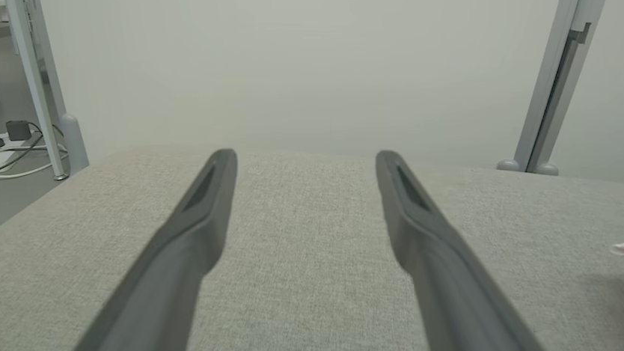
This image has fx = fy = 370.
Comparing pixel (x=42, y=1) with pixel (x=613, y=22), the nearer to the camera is pixel (x=613, y=22).
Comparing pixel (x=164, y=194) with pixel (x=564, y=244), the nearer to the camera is pixel (x=564, y=244).
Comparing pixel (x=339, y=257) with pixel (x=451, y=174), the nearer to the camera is pixel (x=339, y=257).
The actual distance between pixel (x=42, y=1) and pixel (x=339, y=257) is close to 33.4 in.
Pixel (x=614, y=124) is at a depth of 25.4 in.
